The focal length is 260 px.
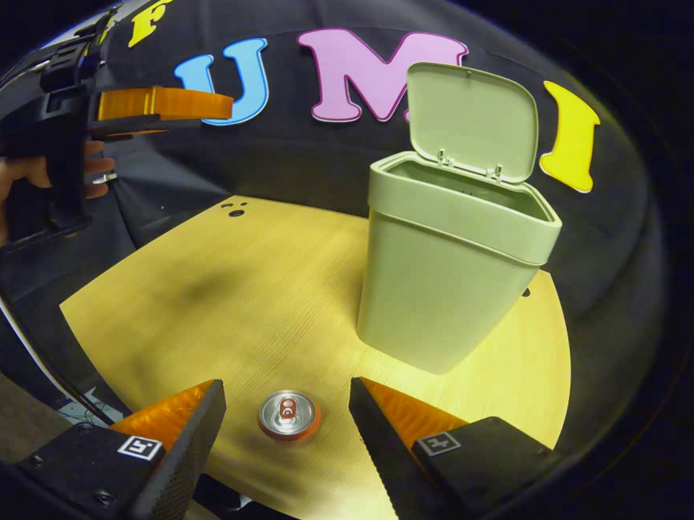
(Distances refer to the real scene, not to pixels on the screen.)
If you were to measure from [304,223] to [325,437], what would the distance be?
588 millimetres

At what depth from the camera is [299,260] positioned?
544 mm

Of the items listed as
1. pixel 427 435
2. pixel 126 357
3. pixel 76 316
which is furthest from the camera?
pixel 76 316

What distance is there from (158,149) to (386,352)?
1.004 metres

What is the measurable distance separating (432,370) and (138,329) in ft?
1.646

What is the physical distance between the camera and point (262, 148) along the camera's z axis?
0.622 m

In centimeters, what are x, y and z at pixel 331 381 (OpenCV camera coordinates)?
(-1.3, 18.6, 31.1)

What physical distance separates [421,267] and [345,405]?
0.216m

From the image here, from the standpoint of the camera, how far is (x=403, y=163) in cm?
33.7

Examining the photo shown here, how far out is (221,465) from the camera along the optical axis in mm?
177

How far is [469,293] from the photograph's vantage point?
0.242 metres

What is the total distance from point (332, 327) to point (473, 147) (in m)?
0.394

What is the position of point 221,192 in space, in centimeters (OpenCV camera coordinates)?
(-45.4, -29.8, 84.5)

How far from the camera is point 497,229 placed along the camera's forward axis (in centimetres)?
19.4

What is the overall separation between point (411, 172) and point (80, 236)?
3.295 ft

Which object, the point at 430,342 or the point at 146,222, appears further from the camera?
the point at 146,222

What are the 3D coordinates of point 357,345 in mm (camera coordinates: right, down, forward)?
(21, 146, 370)

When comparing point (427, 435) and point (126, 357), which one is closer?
point (427, 435)

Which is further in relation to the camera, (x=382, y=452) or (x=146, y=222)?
(x=146, y=222)

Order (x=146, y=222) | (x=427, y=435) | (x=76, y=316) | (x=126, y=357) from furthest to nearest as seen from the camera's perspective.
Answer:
(x=146, y=222) → (x=76, y=316) → (x=126, y=357) → (x=427, y=435)

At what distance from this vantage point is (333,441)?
0.235 meters

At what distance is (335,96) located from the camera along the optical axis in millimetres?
450

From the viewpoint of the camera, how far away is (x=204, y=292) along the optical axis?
0.434 m
